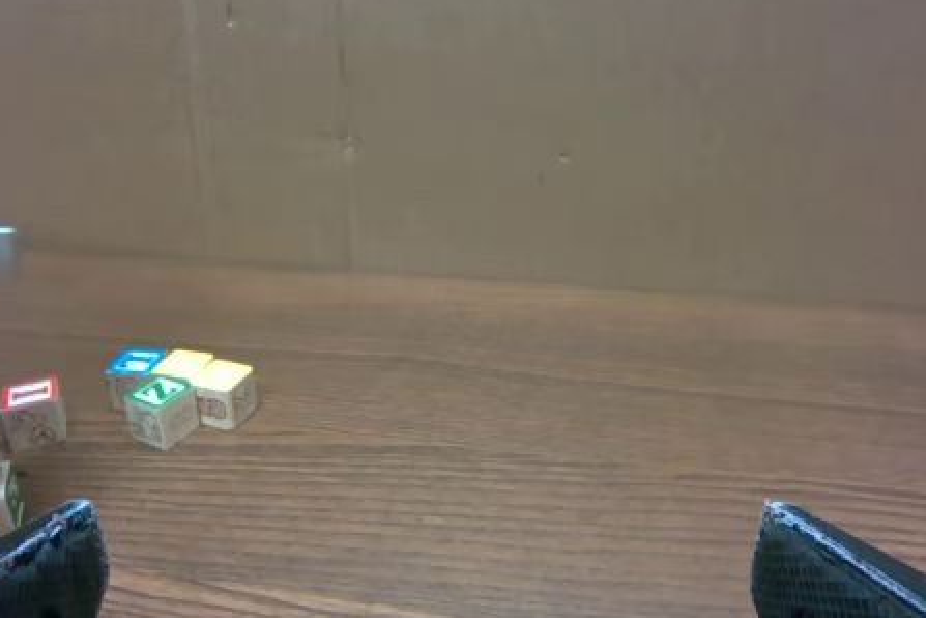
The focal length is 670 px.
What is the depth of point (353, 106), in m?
0.584
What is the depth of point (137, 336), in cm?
53.4
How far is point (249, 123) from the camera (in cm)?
60.7
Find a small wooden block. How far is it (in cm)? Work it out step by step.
Location: (162, 401)
Opposite edges: (156, 376), (167, 448)
Apparent size = √((167 - 156)² + (448 - 376)²) = 73 px
Physical size ≈ 4.4 cm
Distance = focal length × physical size / apparent size = 670 × 4.4 / 73 = 40.4 cm
